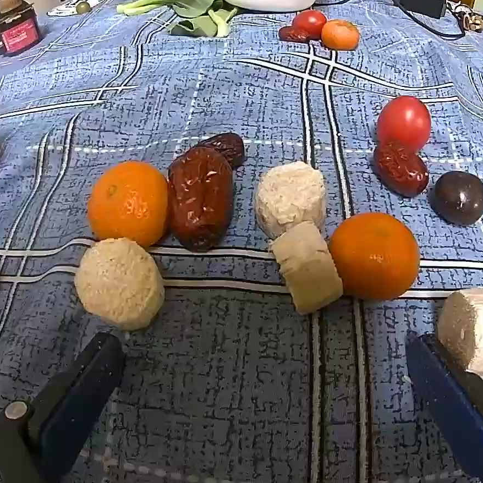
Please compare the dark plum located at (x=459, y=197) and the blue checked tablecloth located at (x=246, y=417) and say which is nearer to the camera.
the blue checked tablecloth
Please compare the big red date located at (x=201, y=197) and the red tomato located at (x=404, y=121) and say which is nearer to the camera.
the big red date
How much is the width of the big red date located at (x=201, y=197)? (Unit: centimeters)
2.5 cm
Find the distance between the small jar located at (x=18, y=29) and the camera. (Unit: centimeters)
29.0 cm
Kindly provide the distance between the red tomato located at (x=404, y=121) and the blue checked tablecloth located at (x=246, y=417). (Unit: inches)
5.9 in
